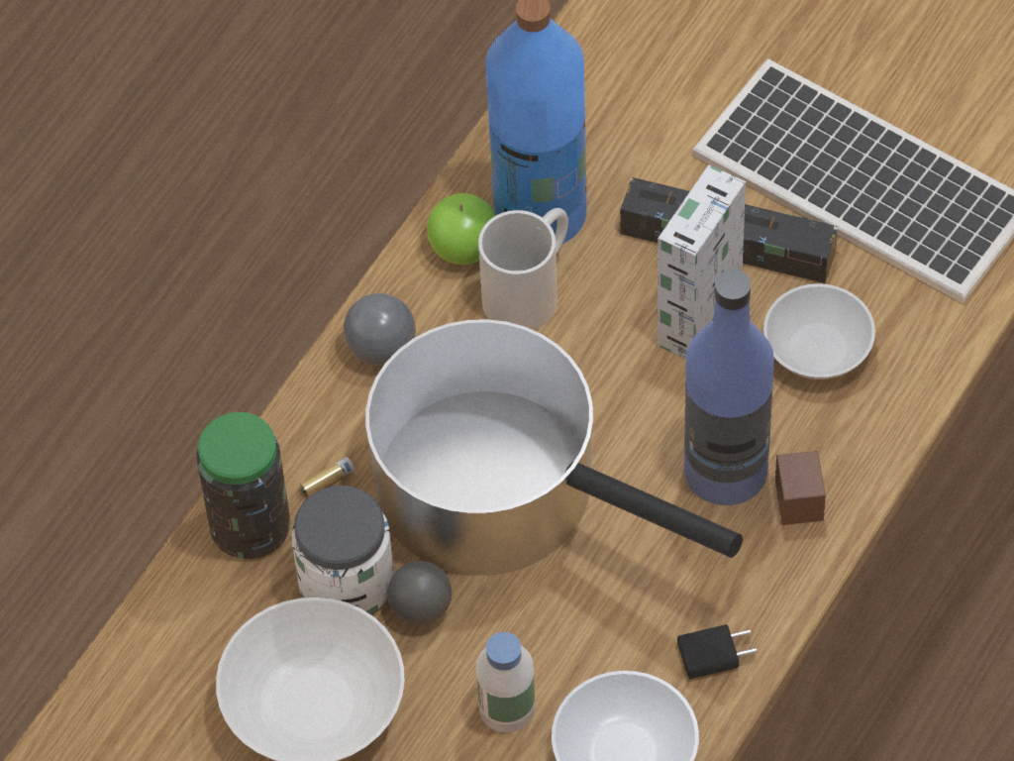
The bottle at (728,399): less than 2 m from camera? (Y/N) N
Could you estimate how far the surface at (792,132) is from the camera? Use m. Approximately 3.7 m
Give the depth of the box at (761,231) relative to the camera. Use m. Approximately 3.6 m
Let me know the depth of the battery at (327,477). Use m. Approximately 3.5 m
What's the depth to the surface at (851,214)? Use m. Approximately 3.6 m
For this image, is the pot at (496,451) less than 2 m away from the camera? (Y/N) N
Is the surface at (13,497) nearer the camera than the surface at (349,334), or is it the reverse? The surface at (349,334)
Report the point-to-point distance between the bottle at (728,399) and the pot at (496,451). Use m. Approximately 0.3 m
